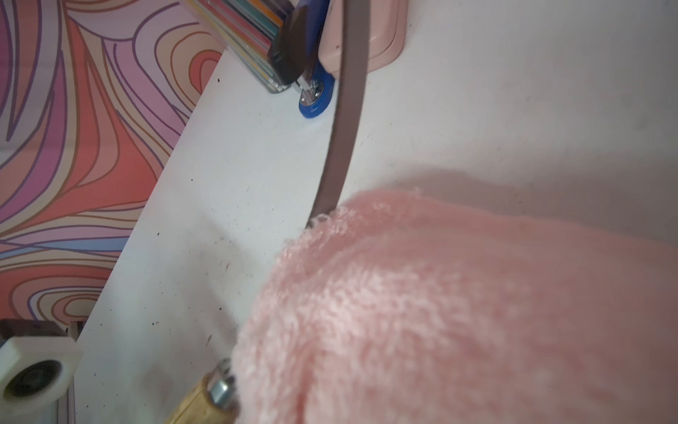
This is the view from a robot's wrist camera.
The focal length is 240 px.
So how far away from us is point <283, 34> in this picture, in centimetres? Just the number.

20.4

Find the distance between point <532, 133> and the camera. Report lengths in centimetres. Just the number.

12.6

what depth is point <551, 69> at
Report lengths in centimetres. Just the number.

13.1

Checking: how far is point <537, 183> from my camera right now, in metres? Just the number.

0.118

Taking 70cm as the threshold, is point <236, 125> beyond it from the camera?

Nope.

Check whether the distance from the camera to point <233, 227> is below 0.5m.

Yep.

